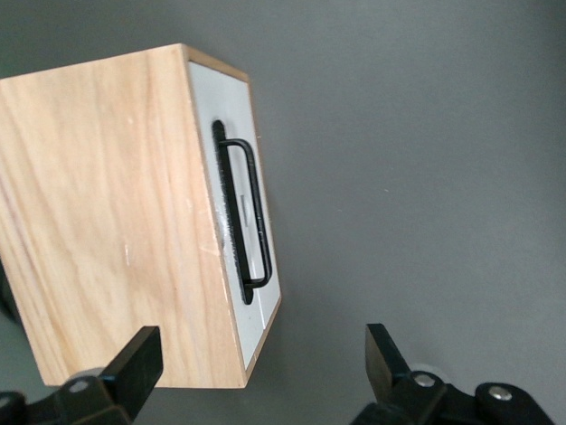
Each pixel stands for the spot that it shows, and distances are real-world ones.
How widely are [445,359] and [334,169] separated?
346mm

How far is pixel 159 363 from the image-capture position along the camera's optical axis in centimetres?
15.1

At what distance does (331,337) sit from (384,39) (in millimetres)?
451

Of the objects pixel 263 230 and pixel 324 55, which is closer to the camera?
pixel 263 230

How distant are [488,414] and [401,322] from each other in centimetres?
48.6

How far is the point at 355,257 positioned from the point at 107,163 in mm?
360

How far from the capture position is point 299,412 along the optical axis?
0.619m

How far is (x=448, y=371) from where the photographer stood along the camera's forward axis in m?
0.546

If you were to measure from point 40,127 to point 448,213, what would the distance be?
1.645ft

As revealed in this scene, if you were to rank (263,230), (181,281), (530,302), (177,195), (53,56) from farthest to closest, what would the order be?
(53,56), (530,302), (263,230), (181,281), (177,195)

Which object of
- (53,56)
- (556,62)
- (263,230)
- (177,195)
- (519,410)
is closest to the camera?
(519,410)

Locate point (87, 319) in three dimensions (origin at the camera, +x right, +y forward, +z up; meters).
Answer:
(-0.217, 0.387, -0.119)

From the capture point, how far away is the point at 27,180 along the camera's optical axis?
14.05 inches

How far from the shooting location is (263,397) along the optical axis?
0.626 meters

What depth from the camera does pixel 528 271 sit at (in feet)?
1.603

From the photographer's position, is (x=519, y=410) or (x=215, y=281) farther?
(x=215, y=281)

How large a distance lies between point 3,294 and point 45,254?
1.243 feet

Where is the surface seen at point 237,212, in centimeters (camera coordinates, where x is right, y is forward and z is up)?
(-5.0, 38.6, -0.1)

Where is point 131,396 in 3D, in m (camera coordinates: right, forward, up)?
(-0.053, 0.122, -0.065)

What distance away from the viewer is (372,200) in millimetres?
507

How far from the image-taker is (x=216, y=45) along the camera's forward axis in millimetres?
497

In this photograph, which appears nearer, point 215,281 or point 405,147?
point 215,281

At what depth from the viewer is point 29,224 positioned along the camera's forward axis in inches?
14.54
